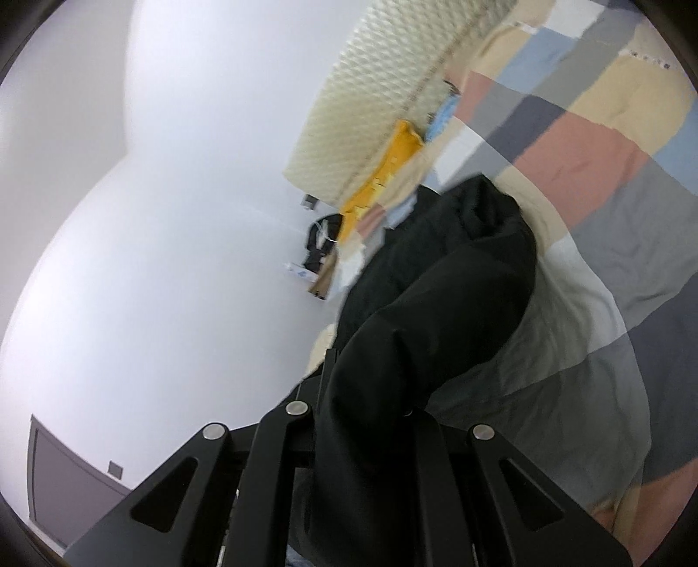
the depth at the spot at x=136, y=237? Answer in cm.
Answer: roughly 137 cm
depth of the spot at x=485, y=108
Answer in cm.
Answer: roughly 54 cm
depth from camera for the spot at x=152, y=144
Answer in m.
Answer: roughly 1.40 m
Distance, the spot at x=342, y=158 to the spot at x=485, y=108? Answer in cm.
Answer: roughly 82 cm
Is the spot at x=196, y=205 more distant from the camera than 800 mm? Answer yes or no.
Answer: yes
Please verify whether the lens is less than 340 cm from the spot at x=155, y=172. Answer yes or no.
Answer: yes
